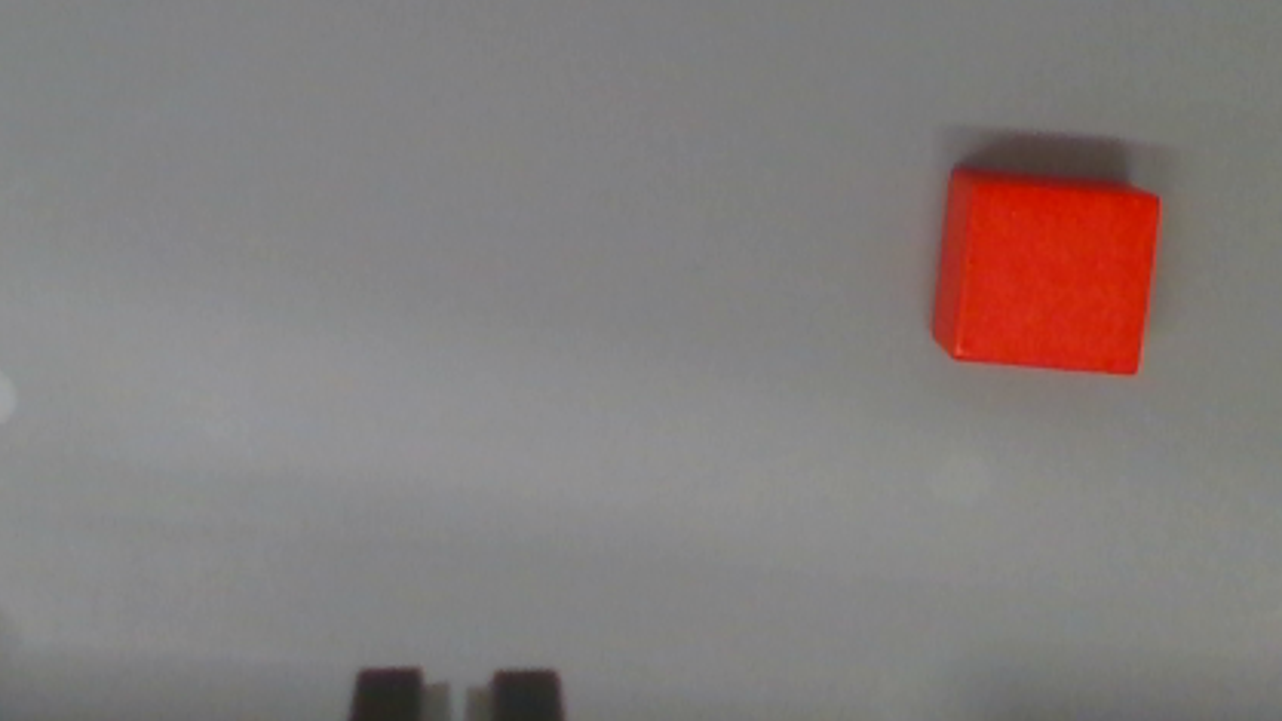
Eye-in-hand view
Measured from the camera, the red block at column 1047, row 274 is 44.6 cm away.
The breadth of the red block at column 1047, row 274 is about 4.8 cm.
